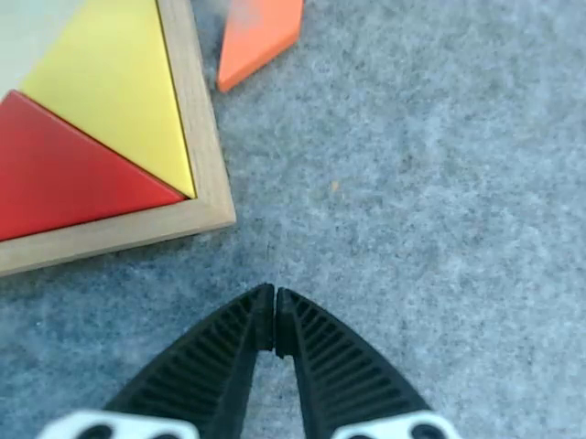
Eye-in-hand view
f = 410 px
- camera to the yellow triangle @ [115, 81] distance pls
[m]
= 0.137
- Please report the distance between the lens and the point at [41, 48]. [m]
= 0.146
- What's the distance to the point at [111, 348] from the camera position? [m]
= 0.133
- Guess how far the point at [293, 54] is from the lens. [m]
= 0.149
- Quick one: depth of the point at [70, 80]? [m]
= 0.137
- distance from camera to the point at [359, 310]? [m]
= 0.136
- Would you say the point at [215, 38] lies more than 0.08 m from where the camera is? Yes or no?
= yes
